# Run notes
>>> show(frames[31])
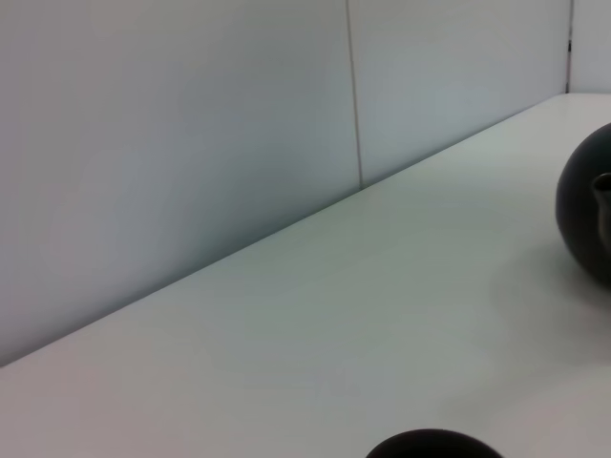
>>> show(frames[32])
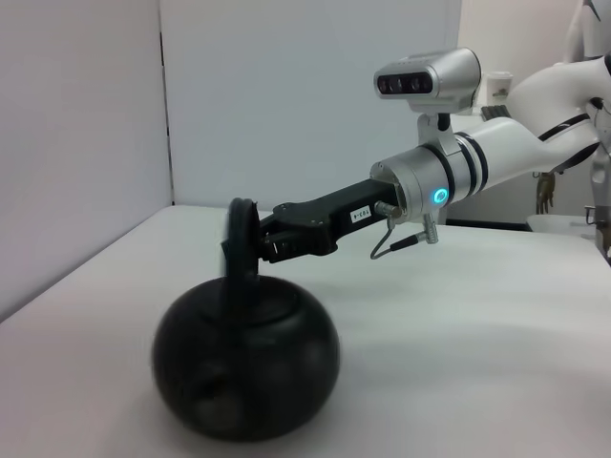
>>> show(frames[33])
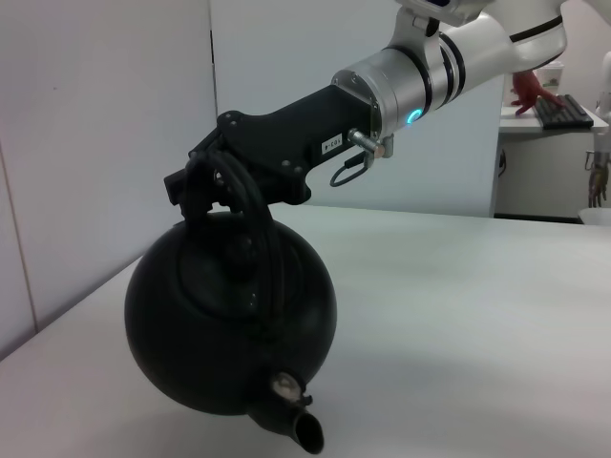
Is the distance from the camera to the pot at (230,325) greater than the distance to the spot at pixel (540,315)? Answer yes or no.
no
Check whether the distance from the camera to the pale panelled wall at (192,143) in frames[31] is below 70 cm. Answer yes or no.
yes
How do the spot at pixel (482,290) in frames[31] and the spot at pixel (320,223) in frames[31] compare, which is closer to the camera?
the spot at pixel (482,290) in frames[31]
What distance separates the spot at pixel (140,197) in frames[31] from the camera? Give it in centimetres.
40.0 cm
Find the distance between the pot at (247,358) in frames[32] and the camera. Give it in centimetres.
36.8 cm
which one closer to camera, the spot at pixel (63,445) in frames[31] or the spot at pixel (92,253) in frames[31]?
the spot at pixel (63,445) in frames[31]
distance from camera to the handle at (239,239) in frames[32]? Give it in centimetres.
39.7 cm
